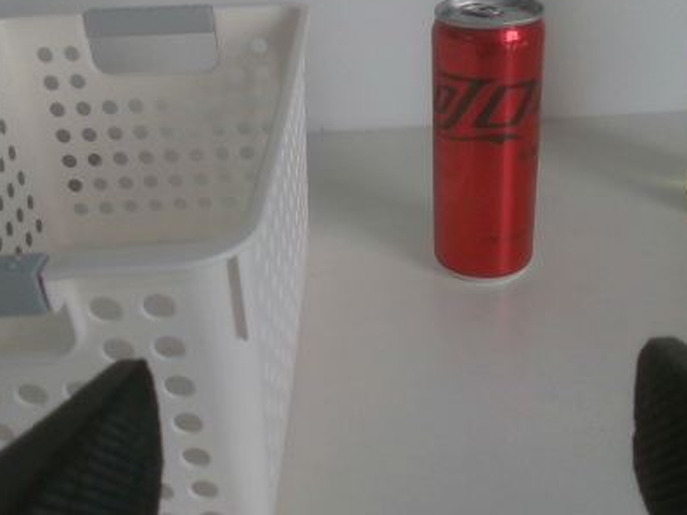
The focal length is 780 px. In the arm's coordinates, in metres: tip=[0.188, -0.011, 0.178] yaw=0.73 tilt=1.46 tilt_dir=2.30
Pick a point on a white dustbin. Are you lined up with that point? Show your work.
White dustbin: at (172, 152)
Spot straight below the gripper: below the image
Error right in the image: about -0.130 m
Error up in the image: about 0.345 m
Image right, in the arm's axes = (cos(yaw), sin(yaw)) = (cos(0.73), sin(0.73)) = (0.745, 0.667)
Image up, in the arm's axes = (-sin(yaw), cos(yaw)) = (-0.667, 0.745)
Move = error right * image right + error up * image up = -0.130 * (0.745, 0.667) + 0.345 * (-0.667, 0.745) = (-0.327, 0.170) m
Goal = tip + move = (0.188, -0.011) + (-0.327, 0.170) = (-0.139, 0.159) m
Distance to move = sqrt((-0.327)^2 + 0.170^2) = 0.369 m
Lined up (within 0.02 m)? 0.369 >= 0.02, so no
